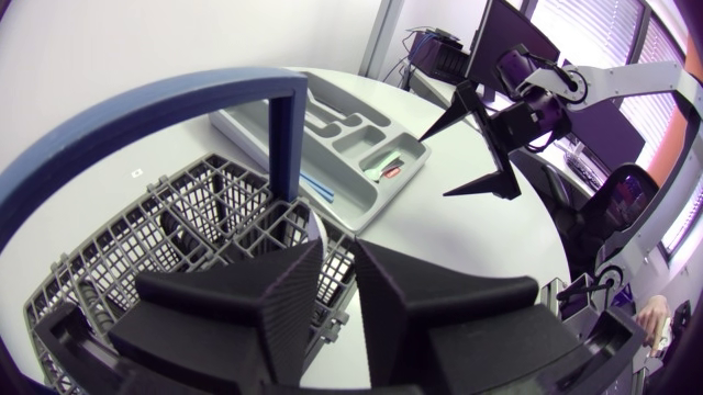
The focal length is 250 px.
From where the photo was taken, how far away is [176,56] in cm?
45.3

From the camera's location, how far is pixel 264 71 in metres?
0.088

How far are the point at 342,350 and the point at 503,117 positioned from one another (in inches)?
11.82

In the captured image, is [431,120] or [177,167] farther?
[431,120]

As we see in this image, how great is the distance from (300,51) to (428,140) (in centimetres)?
56.6

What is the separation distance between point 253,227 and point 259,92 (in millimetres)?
86

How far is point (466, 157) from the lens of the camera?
0.560 m

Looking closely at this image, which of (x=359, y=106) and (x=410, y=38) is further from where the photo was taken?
(x=410, y=38)

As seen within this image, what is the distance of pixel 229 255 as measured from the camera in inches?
4.89

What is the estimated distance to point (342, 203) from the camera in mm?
341

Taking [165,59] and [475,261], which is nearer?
[475,261]

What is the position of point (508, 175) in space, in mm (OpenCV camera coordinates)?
(208, -5, 261)

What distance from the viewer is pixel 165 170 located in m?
0.299

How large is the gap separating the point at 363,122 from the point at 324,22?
0.606m

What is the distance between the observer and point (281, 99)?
0.356 feet

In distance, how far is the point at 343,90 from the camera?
1.719ft

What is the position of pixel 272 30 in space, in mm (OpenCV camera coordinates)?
(-210, -459, 649)
